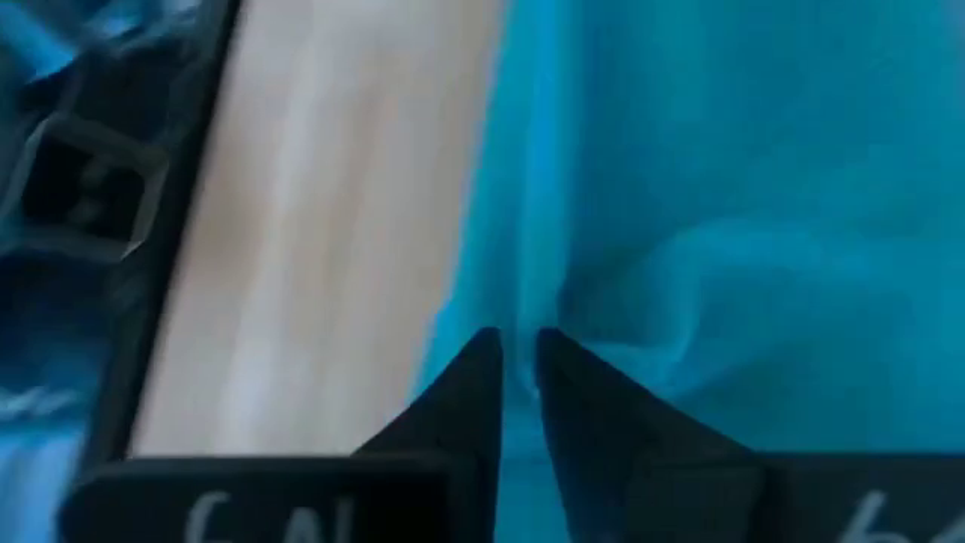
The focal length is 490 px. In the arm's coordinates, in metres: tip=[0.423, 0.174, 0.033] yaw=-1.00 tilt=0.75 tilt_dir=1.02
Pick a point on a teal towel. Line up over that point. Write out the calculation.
Teal towel: pixel (531, 302)
Spot straight below the gripper: (563, 371)
Error right in the picture ≈ -0.006 m
Error up in the picture ≈ 0.018 m
Picture right, in the arm's axes = (cos(yaw), sin(yaw)) = (cos(-1.00), sin(-1.00)) = (0.540, -0.841)
Picture up, in the arm's axes = (-sin(yaw), cos(yaw)) = (0.841, 0.540)
Move = error right × picture right + error up × picture up = -0.006 × (0.540, -0.841) + 0.018 × (0.841, 0.540) = (0.012, 0.015) m
Target = tip + move = (0.423, 0.174) + (0.012, 0.015) = (0.435, 0.189) m
Distance to move = √(0.012² + 0.015²) = 0.019 m
Lined up already (within 0.02 m)? 0.019 < 0.02, so yes
